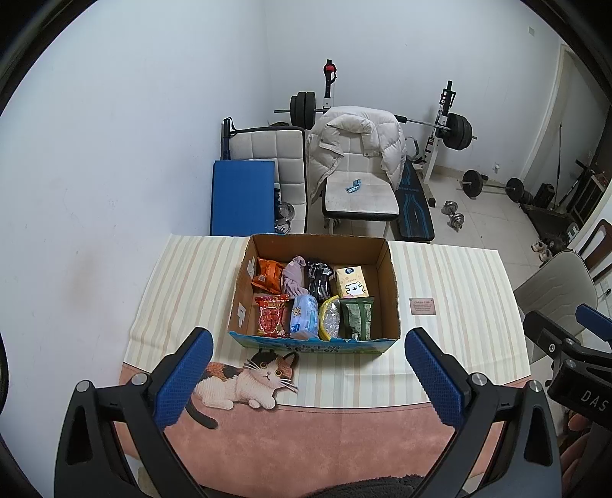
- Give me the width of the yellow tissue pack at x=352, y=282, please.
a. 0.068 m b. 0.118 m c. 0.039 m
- a.
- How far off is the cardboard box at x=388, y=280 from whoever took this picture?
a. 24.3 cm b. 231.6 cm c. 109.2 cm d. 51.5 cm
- d.
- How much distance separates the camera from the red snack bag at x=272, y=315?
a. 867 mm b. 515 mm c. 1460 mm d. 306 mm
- b.
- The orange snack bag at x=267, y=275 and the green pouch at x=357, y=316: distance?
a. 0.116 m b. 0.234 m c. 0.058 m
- b.
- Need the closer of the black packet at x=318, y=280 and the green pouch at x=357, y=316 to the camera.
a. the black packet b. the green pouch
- b.
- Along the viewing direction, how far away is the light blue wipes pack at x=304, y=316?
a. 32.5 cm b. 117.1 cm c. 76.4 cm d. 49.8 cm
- d.
